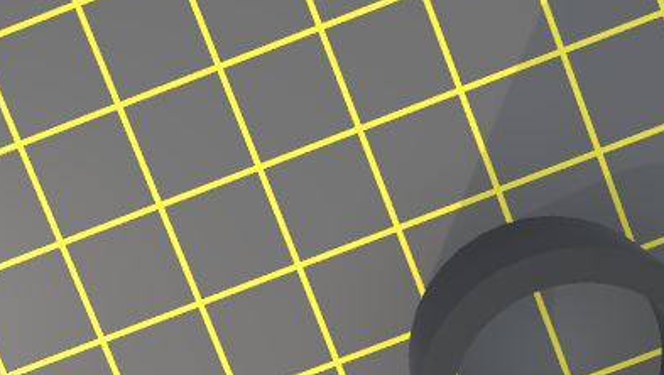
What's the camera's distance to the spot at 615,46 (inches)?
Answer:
10.6 inches, roughly.
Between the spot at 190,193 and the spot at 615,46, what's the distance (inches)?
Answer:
Around 5.9 inches, point to point.
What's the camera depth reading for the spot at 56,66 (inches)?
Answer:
Close to 11.1 inches.
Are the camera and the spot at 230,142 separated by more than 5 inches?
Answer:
yes
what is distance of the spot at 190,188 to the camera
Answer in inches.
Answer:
The depth is 11.2 inches.
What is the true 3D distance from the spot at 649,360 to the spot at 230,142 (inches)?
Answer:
Somewhere around 6.3 inches.
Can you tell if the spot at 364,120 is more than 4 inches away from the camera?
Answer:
yes
